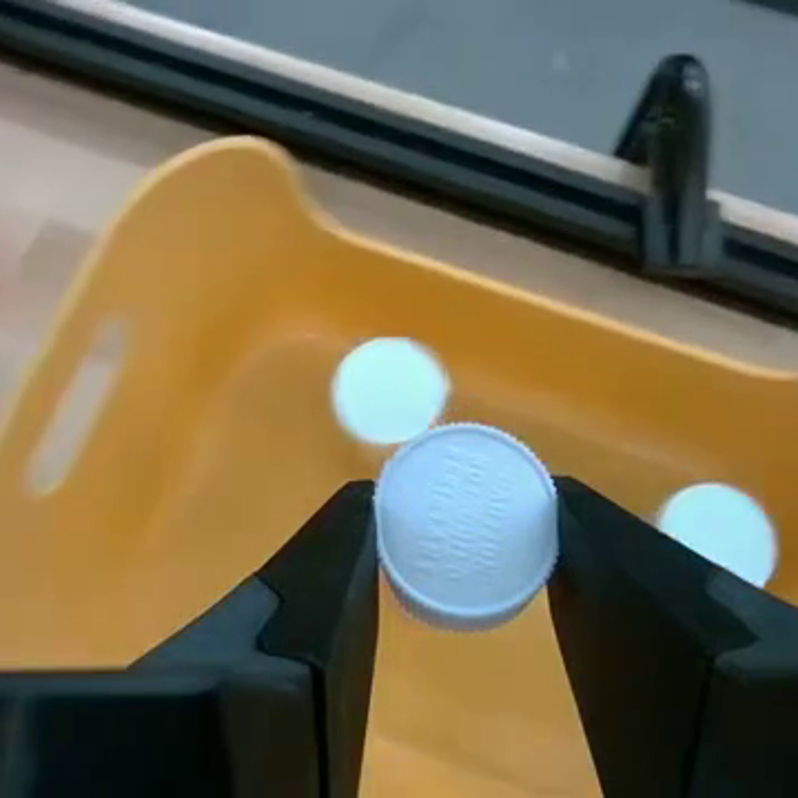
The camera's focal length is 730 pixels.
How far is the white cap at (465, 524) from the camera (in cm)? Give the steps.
Physical span ≈ 2.8 cm
Opposite edges: (462, 424), (470, 627)
Span in pixels = √((470 - 462)² + (627 - 424)²) = 203 px
Depth = focal length × physical span / span in pixels = 730 × 2.8 / 203 = 10.1 cm
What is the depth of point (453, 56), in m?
1.269
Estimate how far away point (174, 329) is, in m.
0.198
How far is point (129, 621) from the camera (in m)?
0.206
